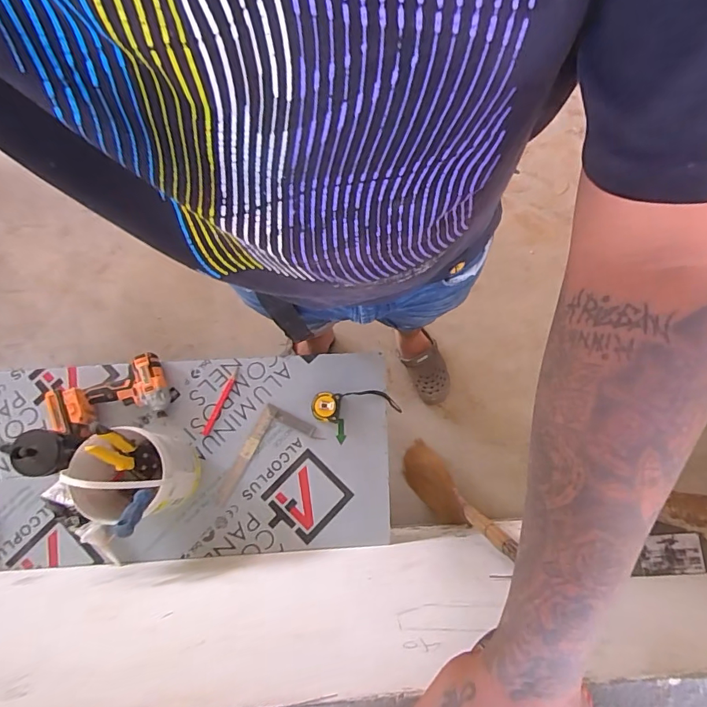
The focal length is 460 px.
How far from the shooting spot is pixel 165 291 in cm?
151.9

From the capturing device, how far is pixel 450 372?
1.413 m

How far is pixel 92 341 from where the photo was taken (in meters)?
1.413

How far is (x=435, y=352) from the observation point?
1355mm

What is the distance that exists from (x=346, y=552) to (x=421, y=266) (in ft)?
2.221

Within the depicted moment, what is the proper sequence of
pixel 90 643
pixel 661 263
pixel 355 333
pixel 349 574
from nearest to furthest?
pixel 661 263 → pixel 90 643 → pixel 349 574 → pixel 355 333

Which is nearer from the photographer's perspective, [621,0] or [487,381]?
[621,0]

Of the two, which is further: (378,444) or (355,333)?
(355,333)

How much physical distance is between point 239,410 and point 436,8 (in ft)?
3.136

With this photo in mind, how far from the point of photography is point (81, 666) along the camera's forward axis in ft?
1.496

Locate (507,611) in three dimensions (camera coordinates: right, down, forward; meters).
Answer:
(0.092, 0.154, 0.260)

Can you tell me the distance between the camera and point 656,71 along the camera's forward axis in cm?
17.1

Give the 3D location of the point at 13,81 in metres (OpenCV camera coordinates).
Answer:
(-0.141, -0.112, 0.205)

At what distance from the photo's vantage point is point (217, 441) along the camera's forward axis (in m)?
1.039

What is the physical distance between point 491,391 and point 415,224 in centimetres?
117.3

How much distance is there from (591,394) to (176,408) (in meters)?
0.985

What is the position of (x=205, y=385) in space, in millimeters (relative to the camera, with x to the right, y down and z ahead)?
(-334, 76, 1058)

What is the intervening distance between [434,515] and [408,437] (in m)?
0.235

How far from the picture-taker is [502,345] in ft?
4.742

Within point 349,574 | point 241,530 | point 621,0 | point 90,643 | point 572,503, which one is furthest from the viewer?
point 241,530

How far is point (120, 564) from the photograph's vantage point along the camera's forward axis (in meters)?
0.960

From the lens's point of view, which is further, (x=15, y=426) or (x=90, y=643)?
(x=15, y=426)

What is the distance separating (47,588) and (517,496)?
1.112m
